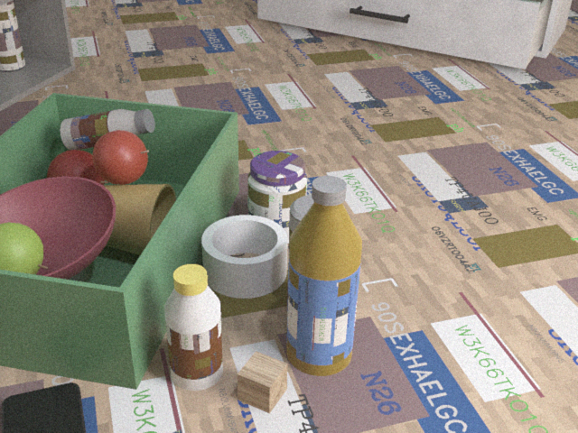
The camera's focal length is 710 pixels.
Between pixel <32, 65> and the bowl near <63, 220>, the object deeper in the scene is pixel <32, 65>.
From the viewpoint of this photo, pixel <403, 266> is 85.3cm away.
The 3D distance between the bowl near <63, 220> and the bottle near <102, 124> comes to 14.6cm.
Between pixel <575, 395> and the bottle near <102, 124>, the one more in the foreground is pixel <575, 395>.
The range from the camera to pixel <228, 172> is 91.8cm.
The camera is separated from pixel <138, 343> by 66.9cm.
